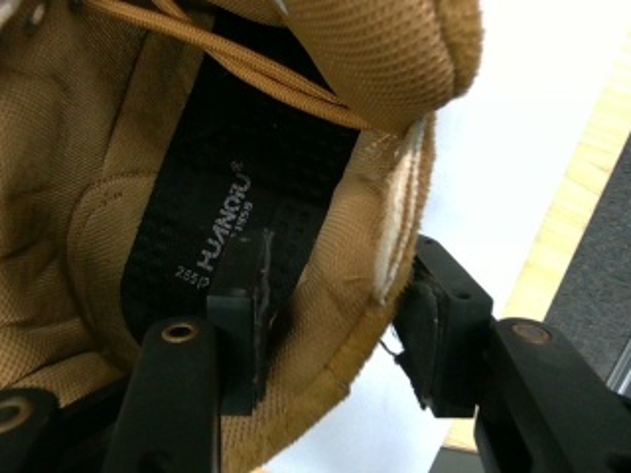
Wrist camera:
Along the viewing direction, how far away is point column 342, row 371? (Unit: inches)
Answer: 3.4 inches
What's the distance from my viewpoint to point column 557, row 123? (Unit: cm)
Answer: 22.0 centimetres
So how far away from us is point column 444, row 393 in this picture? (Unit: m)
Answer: 0.077 metres
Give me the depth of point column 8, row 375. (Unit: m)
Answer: 0.089 metres
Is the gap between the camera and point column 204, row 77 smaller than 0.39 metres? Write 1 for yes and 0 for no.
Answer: 1
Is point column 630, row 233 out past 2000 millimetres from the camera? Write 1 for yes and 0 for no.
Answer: 0
